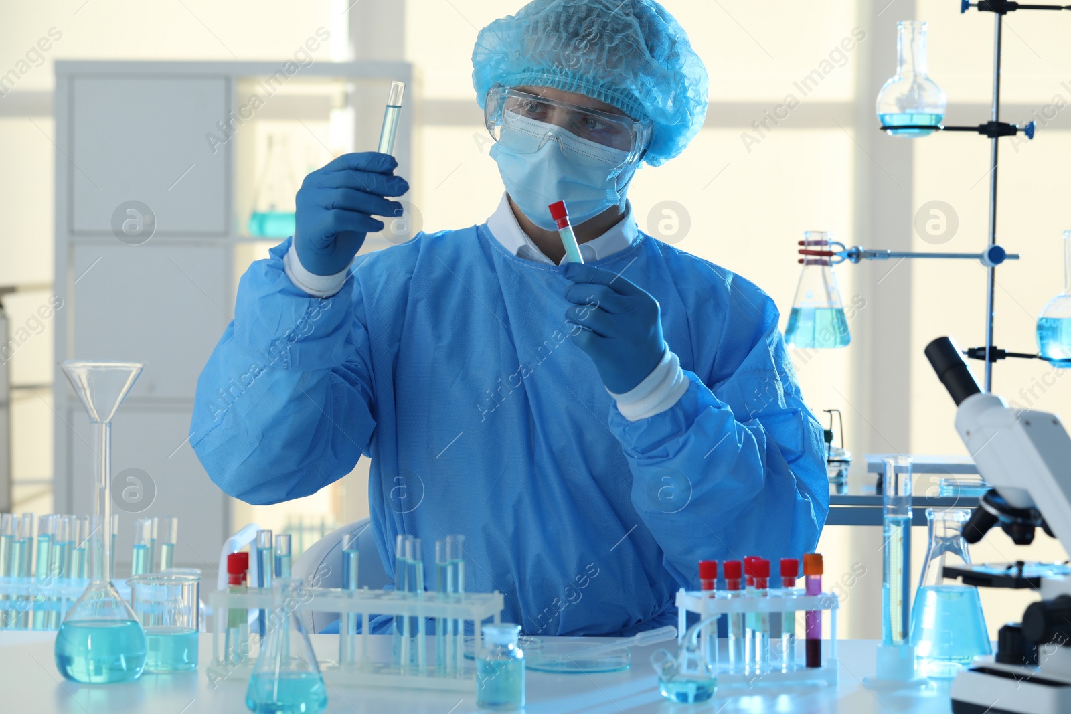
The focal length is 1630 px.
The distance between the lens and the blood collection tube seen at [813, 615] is 4.2 feet.
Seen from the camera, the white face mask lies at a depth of 5.0 feet.
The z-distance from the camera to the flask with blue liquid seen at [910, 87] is 6.7 feet.
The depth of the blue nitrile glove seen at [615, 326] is 4.5 feet.
